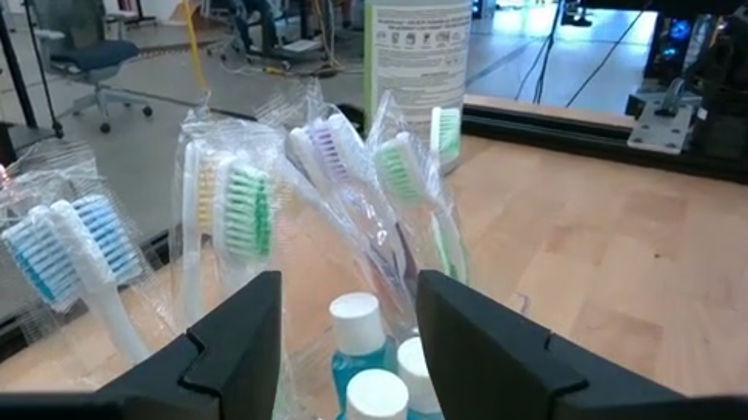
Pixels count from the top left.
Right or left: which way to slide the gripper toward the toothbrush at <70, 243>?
Left.

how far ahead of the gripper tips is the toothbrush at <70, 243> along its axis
0.03 meters.

